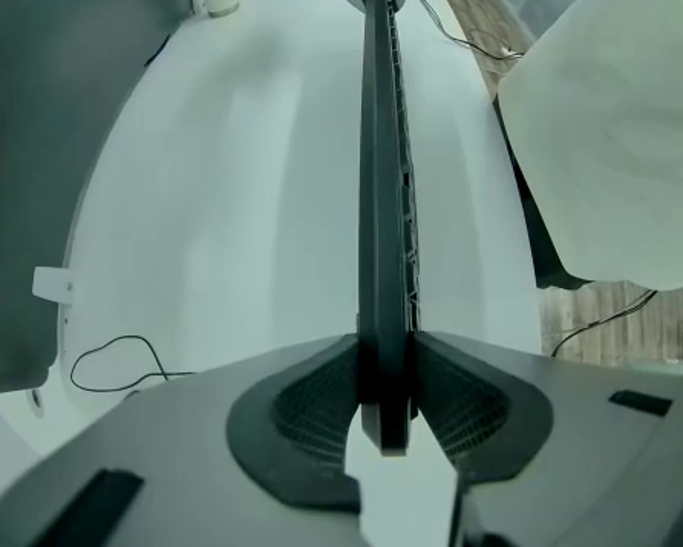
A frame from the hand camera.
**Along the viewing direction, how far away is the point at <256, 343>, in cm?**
I'd estimate 19.6 cm.

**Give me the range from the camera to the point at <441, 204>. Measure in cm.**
Close to 22.7 cm.

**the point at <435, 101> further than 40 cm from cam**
No

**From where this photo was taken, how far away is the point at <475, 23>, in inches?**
The depth is 44.0 in.

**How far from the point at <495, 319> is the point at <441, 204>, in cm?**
Around 13.8 cm, point to point.

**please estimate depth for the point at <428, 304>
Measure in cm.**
Around 21.2 cm.

